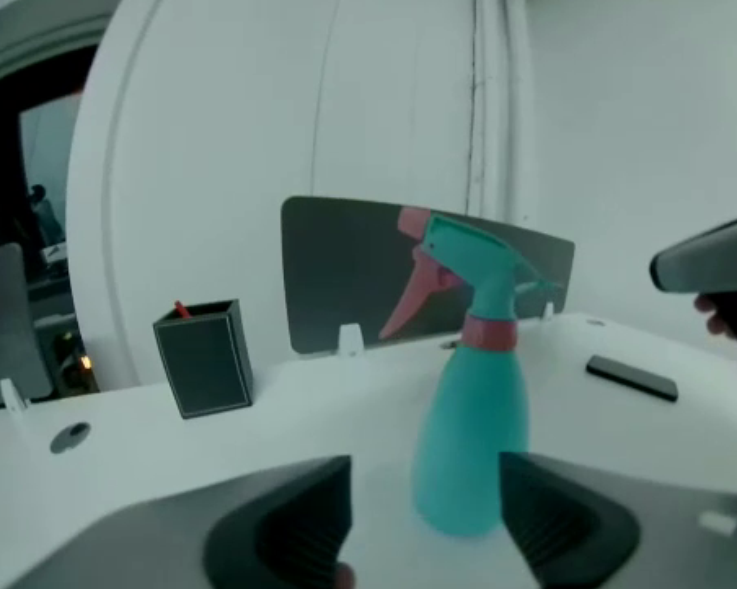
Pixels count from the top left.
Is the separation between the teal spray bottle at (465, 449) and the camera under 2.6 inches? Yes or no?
no
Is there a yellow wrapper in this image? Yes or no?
no
